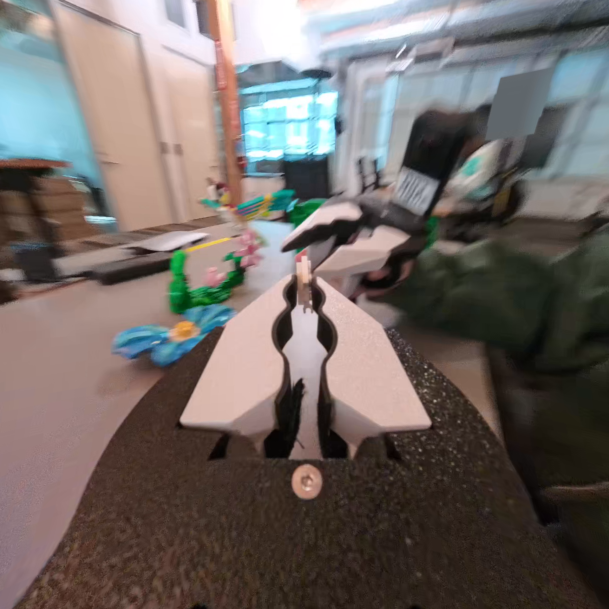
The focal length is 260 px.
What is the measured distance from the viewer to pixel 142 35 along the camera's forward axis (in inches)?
131.16

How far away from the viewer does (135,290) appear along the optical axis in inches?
15.67

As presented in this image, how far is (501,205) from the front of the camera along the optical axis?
8.989 feet

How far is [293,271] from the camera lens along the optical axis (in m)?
0.50

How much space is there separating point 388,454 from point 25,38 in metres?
4.63

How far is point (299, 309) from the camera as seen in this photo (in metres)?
0.36

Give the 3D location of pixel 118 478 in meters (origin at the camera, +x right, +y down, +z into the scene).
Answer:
(-0.039, 0.036, 0.053)

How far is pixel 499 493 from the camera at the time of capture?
0.05 meters

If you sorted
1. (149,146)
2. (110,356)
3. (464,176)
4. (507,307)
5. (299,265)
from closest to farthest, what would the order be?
(299,265) < (110,356) < (507,307) < (464,176) < (149,146)

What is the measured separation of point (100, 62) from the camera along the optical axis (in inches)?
120.86

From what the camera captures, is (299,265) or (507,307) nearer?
(299,265)

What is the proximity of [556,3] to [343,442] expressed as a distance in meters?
5.95

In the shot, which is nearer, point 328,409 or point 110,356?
point 328,409

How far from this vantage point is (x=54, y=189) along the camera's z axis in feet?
9.76

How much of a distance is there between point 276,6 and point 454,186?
3.97 metres

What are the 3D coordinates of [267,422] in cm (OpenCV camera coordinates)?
(-1.0, 3.2, 6.9)

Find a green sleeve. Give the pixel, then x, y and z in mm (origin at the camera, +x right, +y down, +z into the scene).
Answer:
(494,296), at (224, -9, 301)

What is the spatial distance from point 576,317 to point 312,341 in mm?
277

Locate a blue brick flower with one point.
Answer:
(171, 339)
